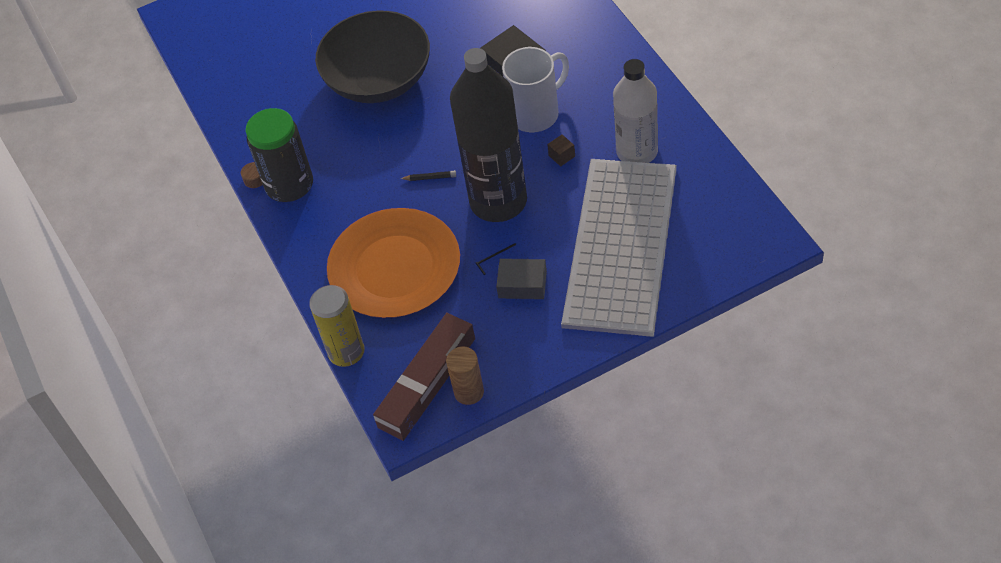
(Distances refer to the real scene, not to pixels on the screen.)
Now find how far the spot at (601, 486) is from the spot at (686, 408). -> Best guess: 24 cm.
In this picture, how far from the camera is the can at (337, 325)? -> Maybe 199 cm.
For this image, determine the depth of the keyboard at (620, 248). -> I'd say 213 cm.
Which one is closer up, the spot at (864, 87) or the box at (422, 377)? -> Closer: the box at (422, 377)
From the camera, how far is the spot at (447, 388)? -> Around 204 cm.
